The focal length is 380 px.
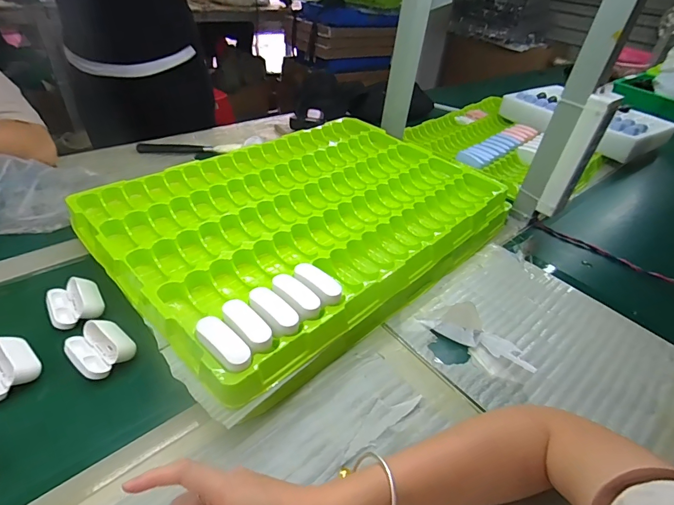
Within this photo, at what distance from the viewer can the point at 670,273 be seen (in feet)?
4.851

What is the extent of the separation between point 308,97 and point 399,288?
2.393ft

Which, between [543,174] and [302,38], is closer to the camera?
[543,174]

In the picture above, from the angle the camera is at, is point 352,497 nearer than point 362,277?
Yes

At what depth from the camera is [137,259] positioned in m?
0.447

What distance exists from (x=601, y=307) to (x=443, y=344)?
0.261 meters

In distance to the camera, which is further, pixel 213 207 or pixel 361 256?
pixel 213 207

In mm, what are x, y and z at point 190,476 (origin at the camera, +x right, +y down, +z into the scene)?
(-105, 160, 270)

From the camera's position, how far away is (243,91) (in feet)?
7.422

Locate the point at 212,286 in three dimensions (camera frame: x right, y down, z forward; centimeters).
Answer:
(-14.5, 3.9, 43.9)

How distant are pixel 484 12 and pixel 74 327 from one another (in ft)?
8.694

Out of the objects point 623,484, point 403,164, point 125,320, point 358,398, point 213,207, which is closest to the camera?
point 623,484

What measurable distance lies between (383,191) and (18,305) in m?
0.548

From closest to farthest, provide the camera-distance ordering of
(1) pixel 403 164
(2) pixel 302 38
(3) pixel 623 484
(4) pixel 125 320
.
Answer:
1. (3) pixel 623 484
2. (4) pixel 125 320
3. (1) pixel 403 164
4. (2) pixel 302 38

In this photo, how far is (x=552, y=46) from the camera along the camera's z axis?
2.287 m

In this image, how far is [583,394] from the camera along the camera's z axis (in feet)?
1.402

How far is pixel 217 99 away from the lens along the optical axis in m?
2.002

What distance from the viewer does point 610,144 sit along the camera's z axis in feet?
3.100

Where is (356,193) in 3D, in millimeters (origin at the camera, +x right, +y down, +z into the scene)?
(32, -96, 613)

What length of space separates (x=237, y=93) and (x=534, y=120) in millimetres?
1763

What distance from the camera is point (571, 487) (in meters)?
0.288

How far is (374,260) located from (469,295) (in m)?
0.148

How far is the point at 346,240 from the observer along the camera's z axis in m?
0.519
